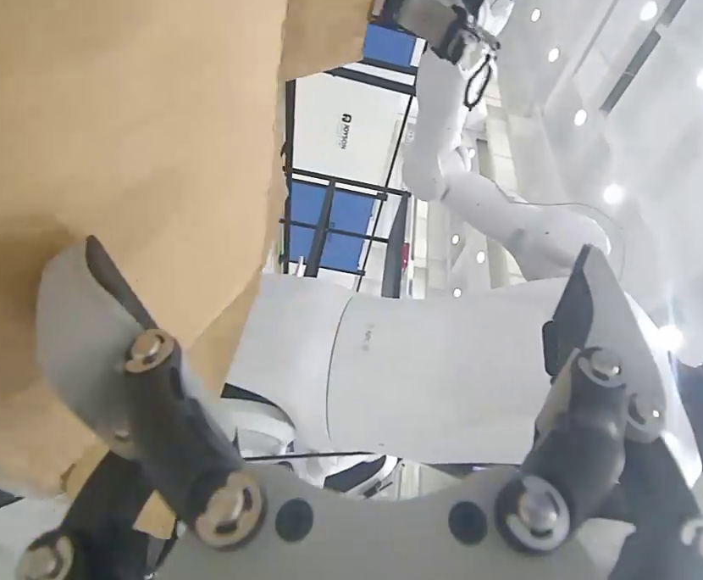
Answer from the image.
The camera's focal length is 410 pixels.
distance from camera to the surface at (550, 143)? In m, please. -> 4.895m
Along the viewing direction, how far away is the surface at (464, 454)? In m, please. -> 0.478m
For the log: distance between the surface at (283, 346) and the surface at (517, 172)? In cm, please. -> 504.5cm
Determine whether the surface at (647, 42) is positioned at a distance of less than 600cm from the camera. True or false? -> true
